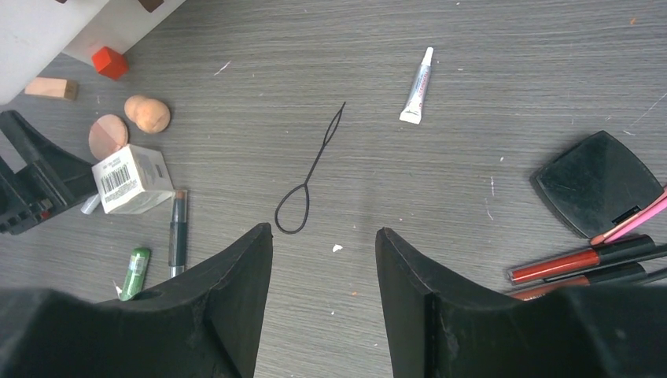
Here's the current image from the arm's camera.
Is it wrong to say that the lip crayon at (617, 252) sits left of the white tube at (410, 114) from the camera's point of view?
Answer: yes
After exchanging the two side halves of this picture, would the left half contain the lip crayon?
Answer: yes
With the least rotation, the arm should get the black compact off the edge of the image. Should the camera yaw right or left?
Answer: left
In the camera image, which way does the gripper travel when it goes straight from the black compact over to the white tube: right or left?
Answer: left
